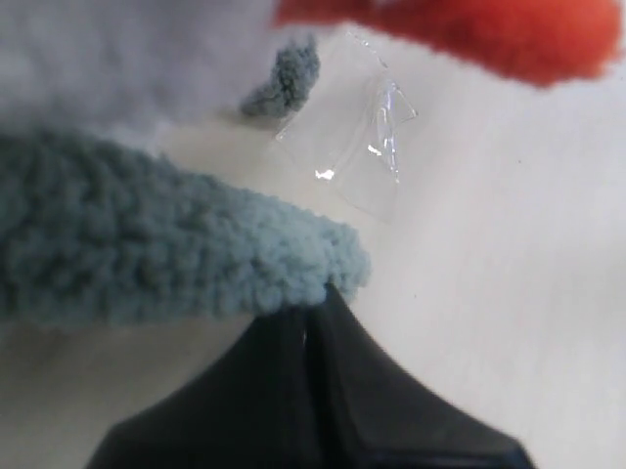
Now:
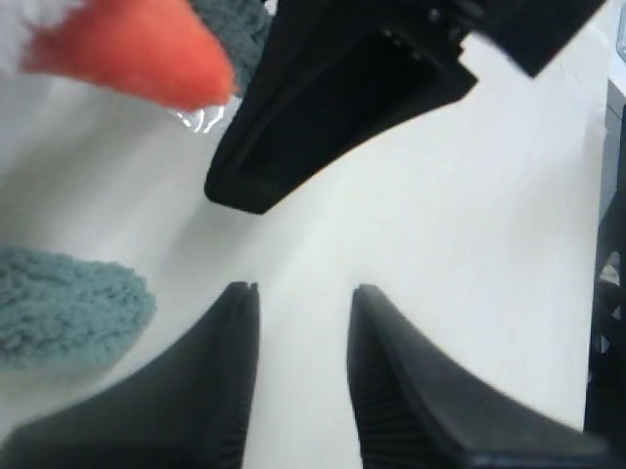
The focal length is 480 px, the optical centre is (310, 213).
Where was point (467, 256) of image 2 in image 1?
[587, 328]
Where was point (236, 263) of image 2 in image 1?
hidden
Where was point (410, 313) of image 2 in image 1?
[533, 392]
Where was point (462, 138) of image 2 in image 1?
[569, 192]
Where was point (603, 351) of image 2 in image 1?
out of view
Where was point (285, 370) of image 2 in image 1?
hidden
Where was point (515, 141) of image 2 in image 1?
[622, 201]
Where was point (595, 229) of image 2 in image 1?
out of view
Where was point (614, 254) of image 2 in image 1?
out of view
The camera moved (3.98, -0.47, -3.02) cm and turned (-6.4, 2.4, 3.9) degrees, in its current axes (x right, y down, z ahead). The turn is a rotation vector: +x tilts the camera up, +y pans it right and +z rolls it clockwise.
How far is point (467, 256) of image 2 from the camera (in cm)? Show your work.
Match in image 1: (587, 328)
Lens distortion: small
Without the rotation = (587, 328) rotated by (6.4, -2.4, -3.9) degrees = (561, 253)
Disparity in x = 561 - 467 = 94 px
Pixels from centre = 561 - 310 = 251 px
Depth = (focal length * move right - pixels from centre * move ahead) / disparity = (480 * 3.98 - 251 * (-3.02)) / 94 = (1910.4 - (-758.02)) / 94 = 2668.42 / 94 = 28.4 cm
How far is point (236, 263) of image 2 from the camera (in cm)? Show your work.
Match in image 1: hidden, so can't triangulate
Depth by eye: about 21.6 cm
